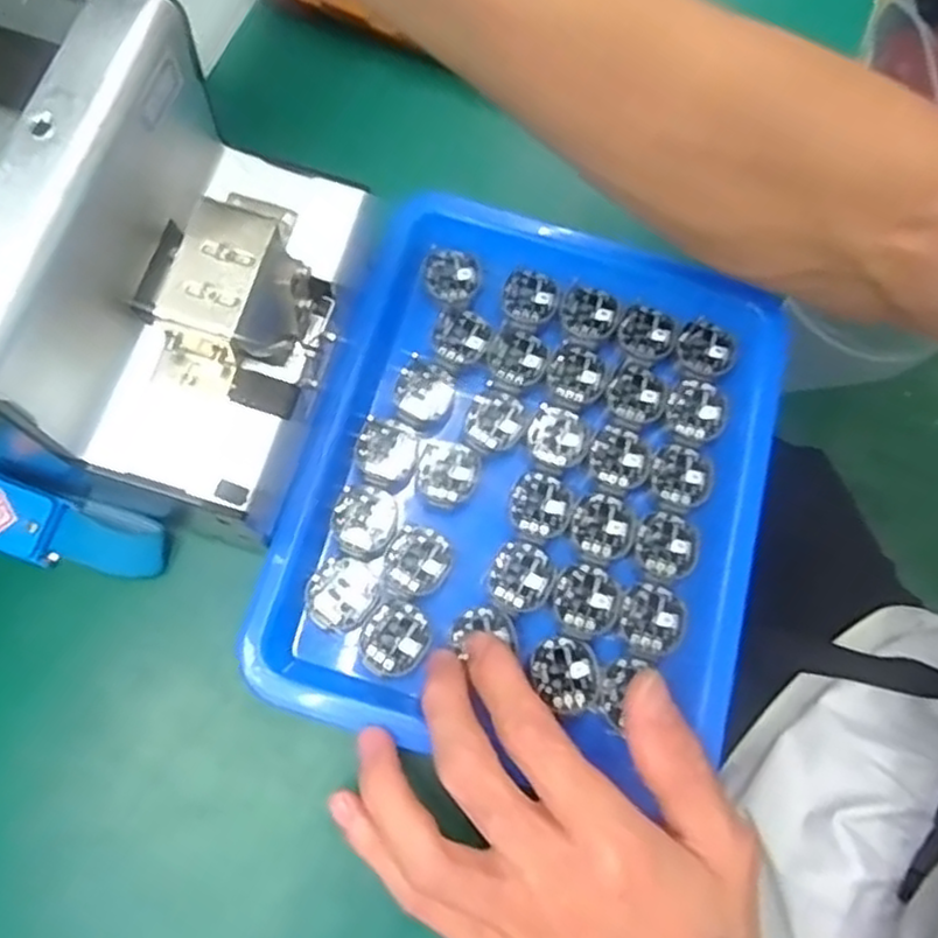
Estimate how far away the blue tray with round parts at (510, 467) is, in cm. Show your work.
Edges: (568, 228), (418, 752)
Physical size ≈ 21.6 cm
Size in pixels = √((568 - 418)² + (752 - 228)²) = 545 px
Focal length ≈ 790 px
Distance = focal length × physical size / size in pixels = 790 × 21.6 / 545 = 31.3 cm
